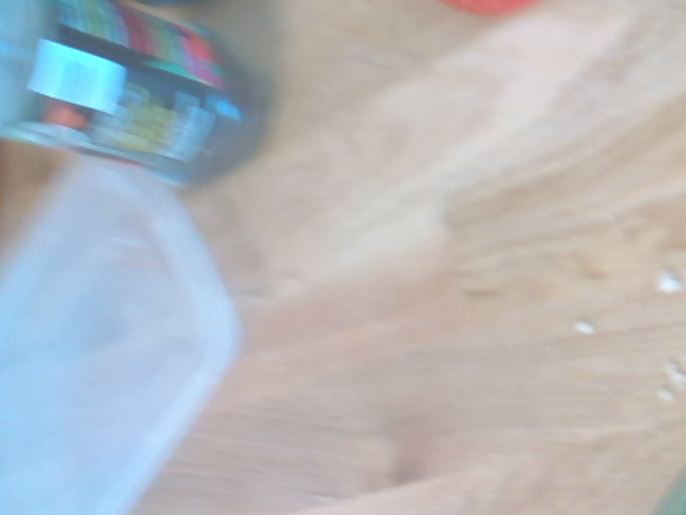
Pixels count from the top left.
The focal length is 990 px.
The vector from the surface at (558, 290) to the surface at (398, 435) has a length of 87 mm.
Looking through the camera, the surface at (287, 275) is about 430 mm away.
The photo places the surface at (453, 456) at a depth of 366 mm.
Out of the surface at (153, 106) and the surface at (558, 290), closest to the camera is the surface at (558, 290).
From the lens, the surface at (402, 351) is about 386 mm away.
